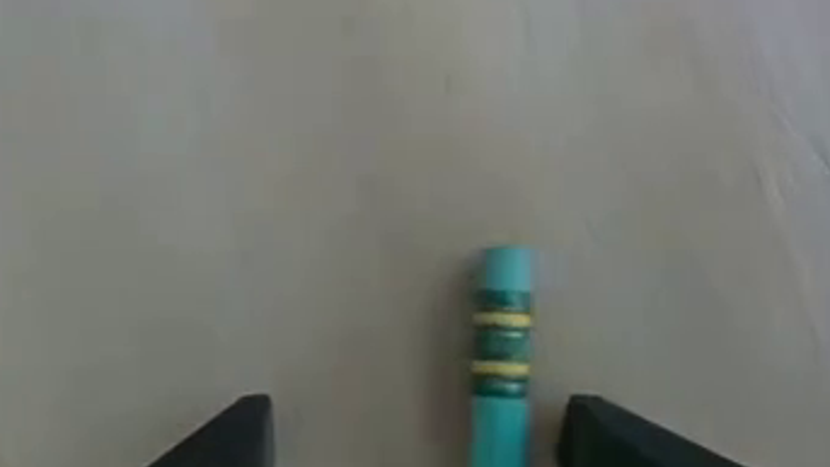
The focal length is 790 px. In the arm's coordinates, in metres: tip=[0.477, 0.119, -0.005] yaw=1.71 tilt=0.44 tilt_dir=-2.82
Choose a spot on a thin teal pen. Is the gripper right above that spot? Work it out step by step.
Thin teal pen: at (502, 298)
Going straight down, the gripper lands at: (441, 424)
Error right in the picture ≈ 0.008 m
Error up in the picture ≈ 0.018 m
Picture right, in the arm's axes = (cos(yaw), sin(yaw)) = (cos(1.71), sin(1.71)) = (-0.139, 0.990)
Picture up, in the arm's axes = (-sin(yaw), cos(yaw)) = (-0.990, -0.139)
Move = error right * picture right + error up * picture up = 0.008 * (-0.139, 0.990) + 0.018 * (-0.990, -0.139) = (-0.019, 0.005) m
New position = tip + move = (0.477, 0.119) + (-0.019, 0.005) = (0.458, 0.124) m
Length of the move = sqrt((-0.019)^2 + 0.005^2) = 0.01965 m
Lined up (within 0.02 m)? 0.01965 < 0.02, so yes
